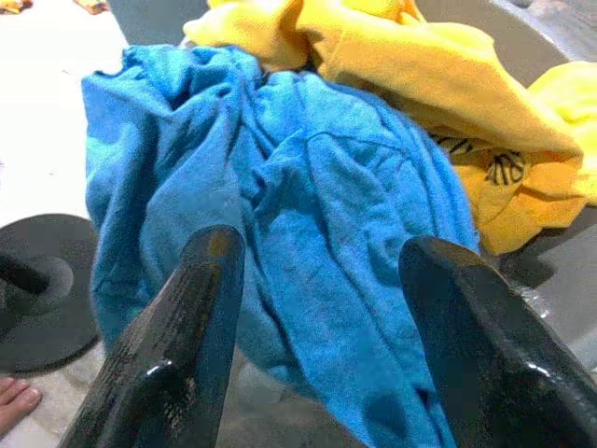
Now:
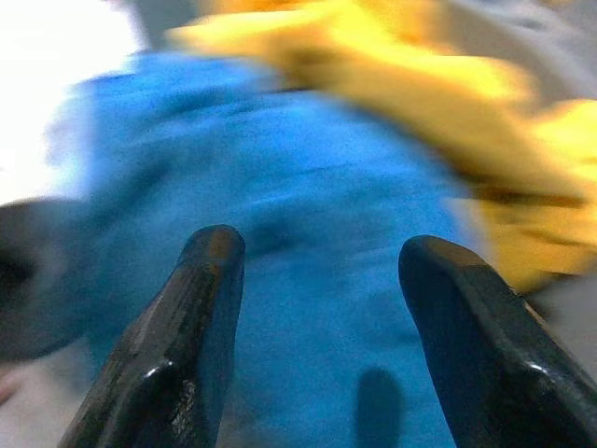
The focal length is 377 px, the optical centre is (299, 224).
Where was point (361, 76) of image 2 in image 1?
[357, 46]
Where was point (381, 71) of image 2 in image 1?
[376, 40]
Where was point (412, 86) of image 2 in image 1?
[405, 52]
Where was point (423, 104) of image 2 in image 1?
[416, 68]
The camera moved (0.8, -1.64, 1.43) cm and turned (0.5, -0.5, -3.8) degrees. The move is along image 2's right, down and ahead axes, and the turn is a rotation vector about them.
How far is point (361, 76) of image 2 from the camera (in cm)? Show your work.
Same point in image 1: (357, 46)
Lens distortion: small
With the camera's turn undone = (357, 46) rotated by (-0.5, 0.5, 3.8) degrees = (372, 54)
Shift in y = 54 - 76 = -22 px
Pixels from centre = 54 - 224 = -170 px
Depth = (focal length · move down - pixels from centre · move ahead) / shift = (377 · (-1.64) - (-170) · 1.43) / (-22) = (-618.28 - (-243.1)) / (-22) = -375.18 / (-22) = 17.1 cm
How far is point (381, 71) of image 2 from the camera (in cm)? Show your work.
Same point in image 1: (376, 40)
Lens distortion: small
With the camera's turn undone = (376, 40) rotated by (-0.5, 0.5, 3.8) degrees = (391, 49)
Shift in y = 49 - 71 = -22 px
Pixels from centre = 49 - 224 = -175 px
Depth = (focal length · move down - pixels from centre · move ahead) / shift = (377 · (-1.64) - (-175) · 1.43) / (-22) = (-618.28 - (-250.25)) / (-22) = -368.03 / (-22) = 16.7 cm
